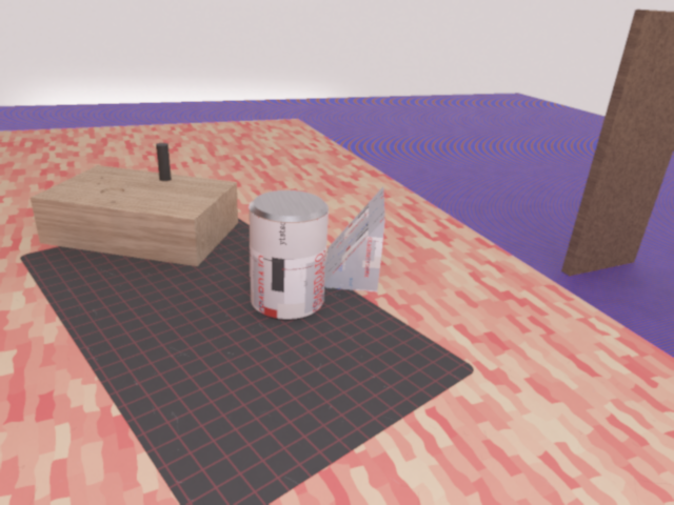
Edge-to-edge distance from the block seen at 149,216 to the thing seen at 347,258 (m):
0.13 meters
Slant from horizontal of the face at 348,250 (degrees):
55 degrees
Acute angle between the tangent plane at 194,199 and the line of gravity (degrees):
90 degrees
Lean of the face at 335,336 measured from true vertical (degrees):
90 degrees
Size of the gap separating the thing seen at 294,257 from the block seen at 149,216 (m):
0.09 meters
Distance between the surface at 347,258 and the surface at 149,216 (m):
0.22 meters
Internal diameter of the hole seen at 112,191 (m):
0.03 meters
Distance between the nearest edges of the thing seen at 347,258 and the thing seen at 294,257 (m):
0.01 meters
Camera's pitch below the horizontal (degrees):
27 degrees
